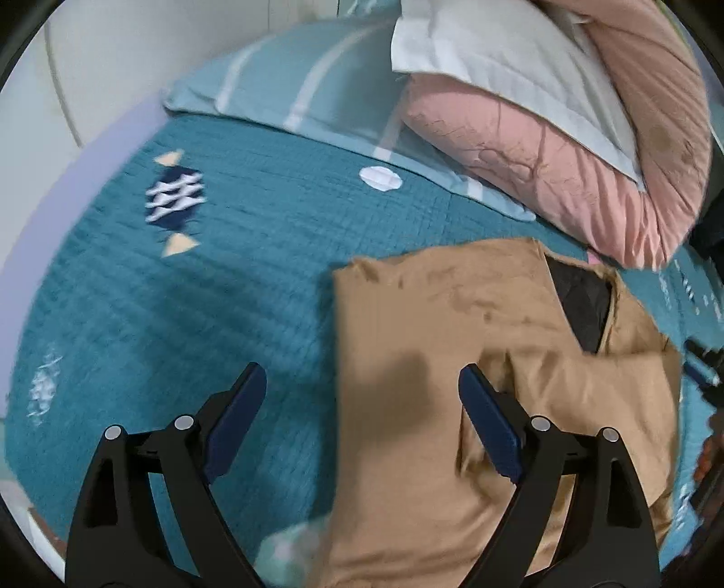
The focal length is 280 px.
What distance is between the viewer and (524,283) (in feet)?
0.679

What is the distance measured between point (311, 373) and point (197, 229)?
15.8cm

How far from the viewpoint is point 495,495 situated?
0.119 meters

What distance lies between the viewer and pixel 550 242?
0.875 ft

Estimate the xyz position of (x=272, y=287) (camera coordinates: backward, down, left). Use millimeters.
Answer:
(-198, -3, 67)

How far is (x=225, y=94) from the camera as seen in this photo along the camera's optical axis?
0.816ft

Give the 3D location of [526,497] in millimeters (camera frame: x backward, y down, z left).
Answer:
(-41, 47, -37)

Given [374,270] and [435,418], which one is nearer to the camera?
[435,418]

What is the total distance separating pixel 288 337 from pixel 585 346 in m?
0.262

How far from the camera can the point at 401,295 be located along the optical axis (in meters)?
0.180

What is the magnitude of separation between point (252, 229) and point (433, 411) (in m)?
0.194

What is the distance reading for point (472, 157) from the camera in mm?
245

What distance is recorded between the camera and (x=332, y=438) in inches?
6.21

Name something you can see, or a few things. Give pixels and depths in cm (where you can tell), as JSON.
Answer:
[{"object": "teal quilted bedspread", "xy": [181, 294], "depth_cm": 18.2}, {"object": "light blue striped pillow", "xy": [294, 81], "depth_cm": 24.9}, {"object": "tan garment", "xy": [430, 325], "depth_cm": 17.2}, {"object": "white pillow", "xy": [550, 87]}]

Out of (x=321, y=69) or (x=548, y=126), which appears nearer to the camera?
(x=548, y=126)

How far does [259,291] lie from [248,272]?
19 mm

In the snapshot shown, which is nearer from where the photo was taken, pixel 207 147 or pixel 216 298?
pixel 216 298

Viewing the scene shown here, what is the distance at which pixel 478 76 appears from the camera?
0.169 m
